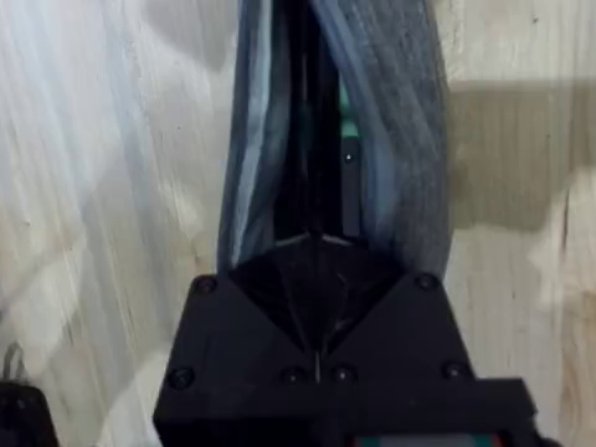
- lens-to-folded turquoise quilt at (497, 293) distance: can't see any folded turquoise quilt
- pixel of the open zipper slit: (320, 112)
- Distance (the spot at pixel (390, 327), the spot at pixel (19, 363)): 366 millimeters
